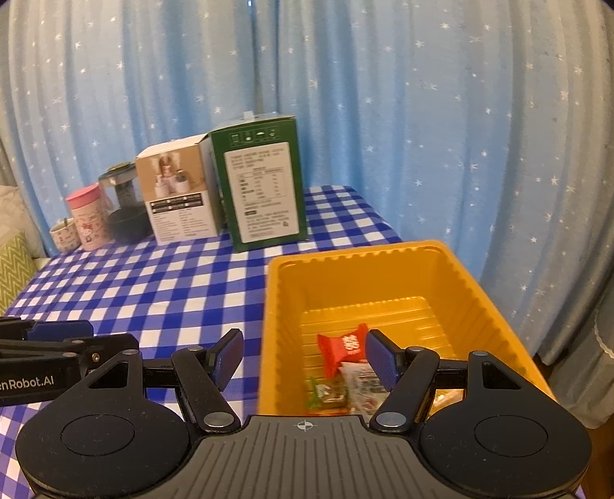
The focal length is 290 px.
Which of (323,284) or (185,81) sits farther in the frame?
(185,81)

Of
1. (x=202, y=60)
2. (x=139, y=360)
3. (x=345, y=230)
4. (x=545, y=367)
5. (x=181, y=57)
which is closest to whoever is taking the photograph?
(x=139, y=360)

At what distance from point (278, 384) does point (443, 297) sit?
0.21 meters

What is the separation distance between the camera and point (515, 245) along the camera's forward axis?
74.5 centimetres

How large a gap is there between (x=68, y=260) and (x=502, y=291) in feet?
4.20

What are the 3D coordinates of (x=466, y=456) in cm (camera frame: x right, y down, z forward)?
(3.1, 3.9, 4.0)

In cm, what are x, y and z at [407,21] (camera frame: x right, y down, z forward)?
(23.7, -54.1, 50.9)

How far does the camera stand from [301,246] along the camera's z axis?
0.47 metres

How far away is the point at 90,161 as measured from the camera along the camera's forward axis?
785 mm

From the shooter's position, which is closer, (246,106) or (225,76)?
(225,76)

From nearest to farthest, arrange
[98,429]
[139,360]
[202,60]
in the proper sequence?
[98,429], [139,360], [202,60]

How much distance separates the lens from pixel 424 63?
1.847 ft

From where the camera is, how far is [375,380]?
0.720 ft

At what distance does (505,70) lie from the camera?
536mm

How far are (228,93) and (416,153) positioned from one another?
1.576 ft

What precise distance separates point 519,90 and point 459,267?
2.120ft

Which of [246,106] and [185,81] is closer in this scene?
[246,106]

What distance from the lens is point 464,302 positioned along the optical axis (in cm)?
26.4

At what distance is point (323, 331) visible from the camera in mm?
316

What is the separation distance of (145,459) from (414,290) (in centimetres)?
34.5

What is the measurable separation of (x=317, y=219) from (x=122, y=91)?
2.289 feet

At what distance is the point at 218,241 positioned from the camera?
51.7cm

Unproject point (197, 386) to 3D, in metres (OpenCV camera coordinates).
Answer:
(-0.029, 0.035, 0.067)
